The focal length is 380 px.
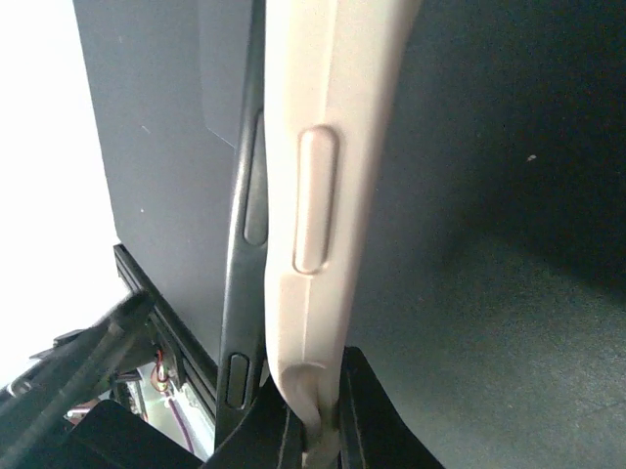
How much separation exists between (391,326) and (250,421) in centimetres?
10.7

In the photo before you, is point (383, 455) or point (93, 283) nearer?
point (383, 455)

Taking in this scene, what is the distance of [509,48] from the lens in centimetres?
10.0

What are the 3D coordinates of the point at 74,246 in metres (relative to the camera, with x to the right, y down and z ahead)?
(-0.459, 0.021, 0.744)

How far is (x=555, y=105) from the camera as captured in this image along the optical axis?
94 millimetres

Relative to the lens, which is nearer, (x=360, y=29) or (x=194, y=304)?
(x=360, y=29)

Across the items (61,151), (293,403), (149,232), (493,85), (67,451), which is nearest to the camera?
(293,403)

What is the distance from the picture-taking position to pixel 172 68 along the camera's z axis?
0.301m

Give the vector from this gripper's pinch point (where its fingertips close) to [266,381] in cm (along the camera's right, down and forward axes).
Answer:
(-1.1, -0.4, -1.8)

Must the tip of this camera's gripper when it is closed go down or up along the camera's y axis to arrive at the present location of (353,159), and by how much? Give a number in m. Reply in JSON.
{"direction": "up", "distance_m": 0.043}

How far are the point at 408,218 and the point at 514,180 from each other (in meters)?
0.041

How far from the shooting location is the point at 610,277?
93 mm

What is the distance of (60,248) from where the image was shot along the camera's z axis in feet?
2.400

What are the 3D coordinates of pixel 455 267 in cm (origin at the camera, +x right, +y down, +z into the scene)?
(4.9, 1.1, 12.8)

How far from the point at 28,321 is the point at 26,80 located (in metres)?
0.466

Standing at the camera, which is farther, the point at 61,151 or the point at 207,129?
the point at 61,151

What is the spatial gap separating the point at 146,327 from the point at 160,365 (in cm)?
5.8

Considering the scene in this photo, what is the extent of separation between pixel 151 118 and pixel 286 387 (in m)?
0.373

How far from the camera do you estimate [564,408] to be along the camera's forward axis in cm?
10.8

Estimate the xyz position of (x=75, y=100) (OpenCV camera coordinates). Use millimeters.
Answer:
(-393, -229, 638)

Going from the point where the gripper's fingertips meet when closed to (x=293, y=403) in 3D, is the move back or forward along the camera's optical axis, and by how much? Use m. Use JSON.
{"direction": "back", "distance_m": 0.029}

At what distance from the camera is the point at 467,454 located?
14.1 centimetres

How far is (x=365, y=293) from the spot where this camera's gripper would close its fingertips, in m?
0.077

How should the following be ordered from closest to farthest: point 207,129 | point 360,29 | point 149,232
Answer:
point 360,29 < point 207,129 < point 149,232

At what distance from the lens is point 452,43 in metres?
0.112

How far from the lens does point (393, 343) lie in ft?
0.530
